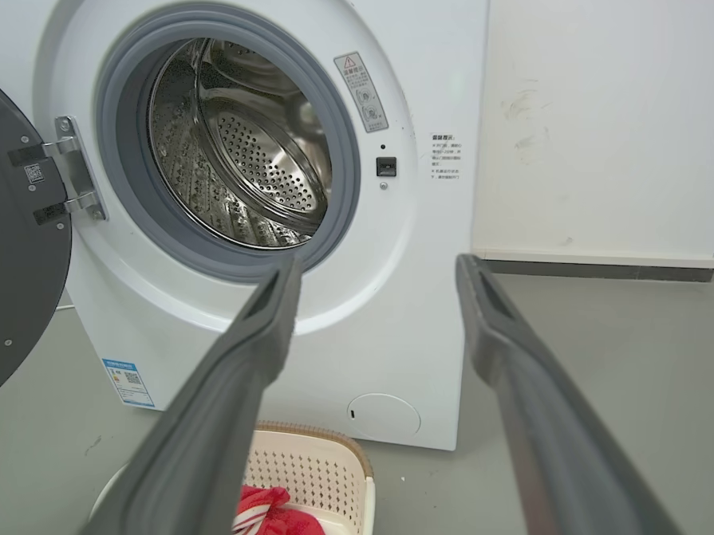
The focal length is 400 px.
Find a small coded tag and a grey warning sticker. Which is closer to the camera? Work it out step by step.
Small coded tag: pixel (33, 173), depth ≈ 47.3 cm
Grey warning sticker: pixel (360, 92), depth ≈ 41.7 cm
Compare the depths: 41.7 < 47.3
Answer: grey warning sticker
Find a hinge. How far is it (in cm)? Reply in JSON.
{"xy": [73, 168], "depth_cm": 51.9}
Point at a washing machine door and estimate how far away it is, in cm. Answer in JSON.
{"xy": [31, 265], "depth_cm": 48.0}
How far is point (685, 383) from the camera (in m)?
0.74
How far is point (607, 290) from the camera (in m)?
1.03
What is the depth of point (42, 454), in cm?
69.2
